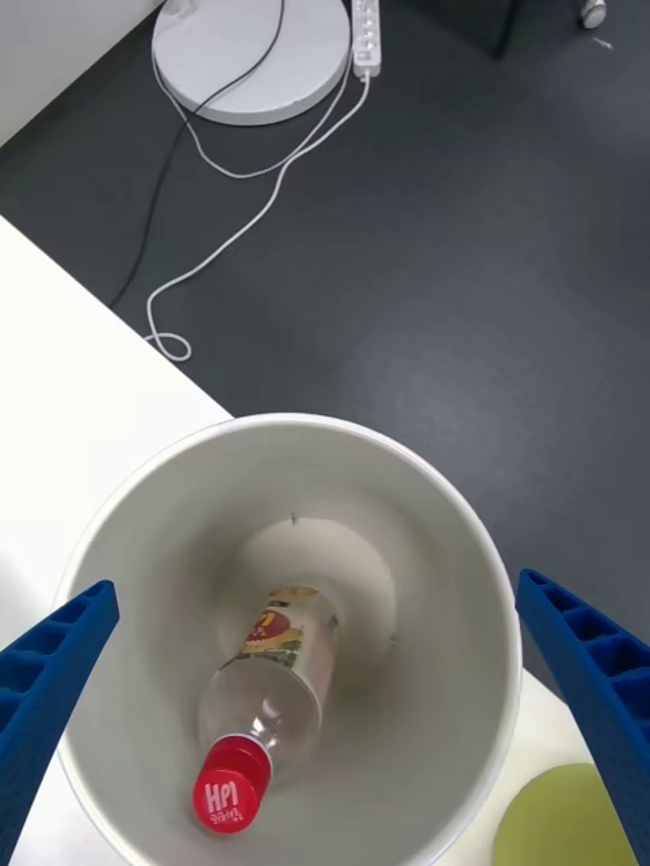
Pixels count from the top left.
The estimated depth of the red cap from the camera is 0.233 m.
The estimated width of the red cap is 0.031 m.
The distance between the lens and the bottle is 0.270 m.
